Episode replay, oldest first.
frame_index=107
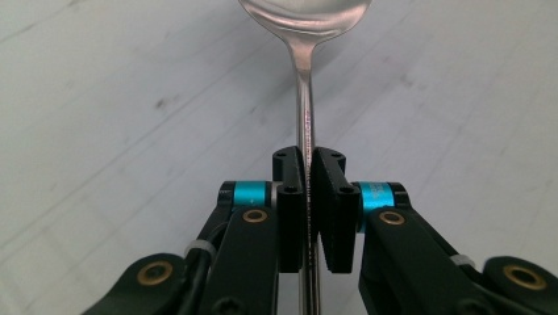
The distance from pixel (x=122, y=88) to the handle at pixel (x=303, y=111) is 12 cm.
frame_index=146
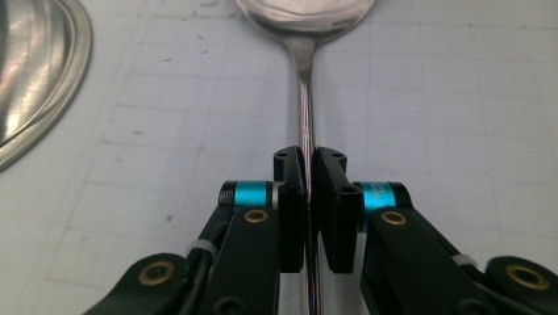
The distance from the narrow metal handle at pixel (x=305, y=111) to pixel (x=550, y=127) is 10 cm.
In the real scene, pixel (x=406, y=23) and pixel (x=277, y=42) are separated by 7 cm, point to point.
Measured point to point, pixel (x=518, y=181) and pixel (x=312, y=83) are 9 cm apart.
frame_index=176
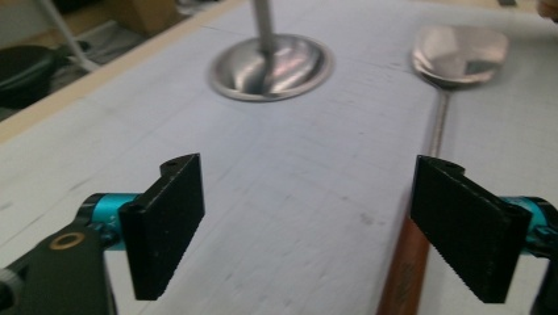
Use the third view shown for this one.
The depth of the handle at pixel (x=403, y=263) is 16 cm.
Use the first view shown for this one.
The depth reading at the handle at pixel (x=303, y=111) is 11 cm.
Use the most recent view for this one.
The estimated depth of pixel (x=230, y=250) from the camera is 19 cm.
